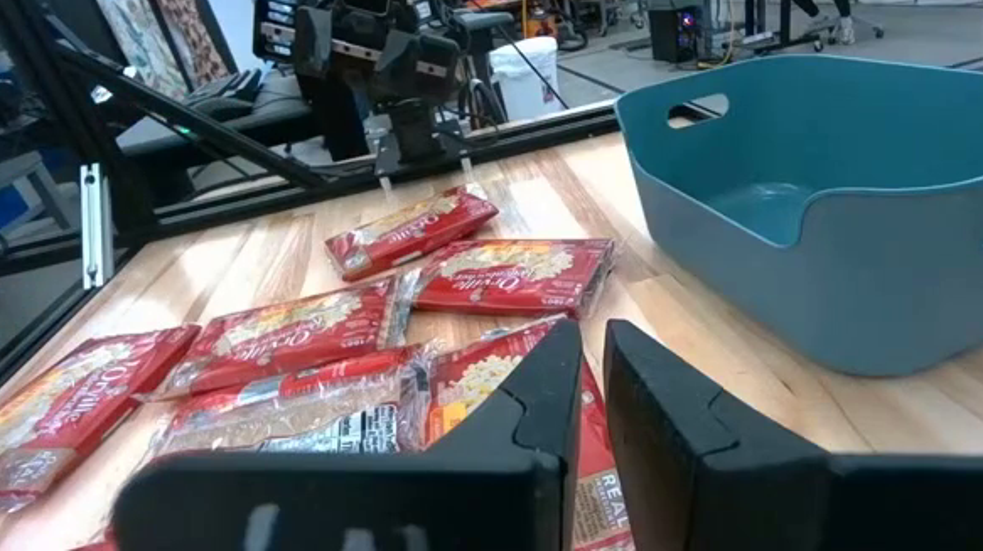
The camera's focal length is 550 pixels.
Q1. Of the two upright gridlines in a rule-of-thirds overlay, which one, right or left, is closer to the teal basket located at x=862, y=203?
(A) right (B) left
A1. (A)

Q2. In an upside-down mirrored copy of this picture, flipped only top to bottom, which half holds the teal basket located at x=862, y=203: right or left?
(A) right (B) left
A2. (A)

